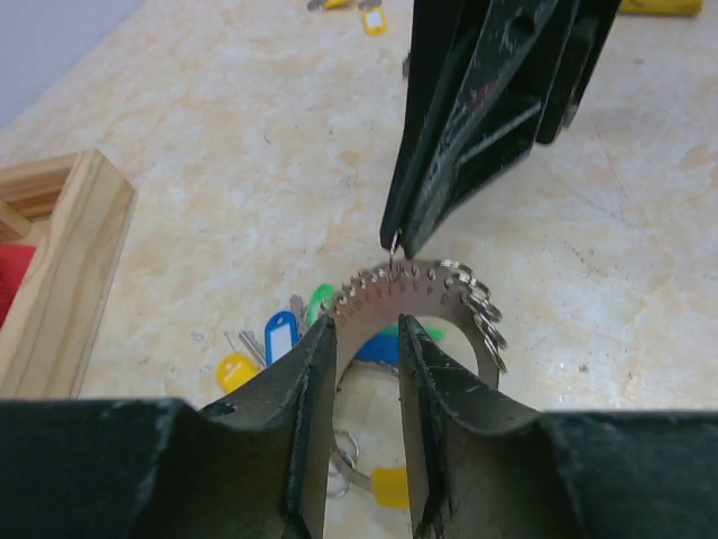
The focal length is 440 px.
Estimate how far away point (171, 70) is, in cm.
48.5
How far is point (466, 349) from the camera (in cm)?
24.3
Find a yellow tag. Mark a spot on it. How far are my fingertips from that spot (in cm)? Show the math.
Where the fingertips would meet: pixel (367, 326), depth: about 14.9 cm
Yellow tag: pixel (389, 483), depth: about 20.5 cm
Ahead = object depth - fingertip depth = 20.5 - 14.9 = 5.6 cm
Right of the fingertips: about 1.1 cm
Down from the fingertips: about 8.1 cm
Straight-line distance = sqrt(ahead^2 + right^2 + down^2) = sqrt(5.6^2 + 1.1^2 + 8.1^2) = 9.9 cm
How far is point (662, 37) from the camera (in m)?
0.349
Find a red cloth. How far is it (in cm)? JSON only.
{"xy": [16, 257], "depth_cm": 32.5}
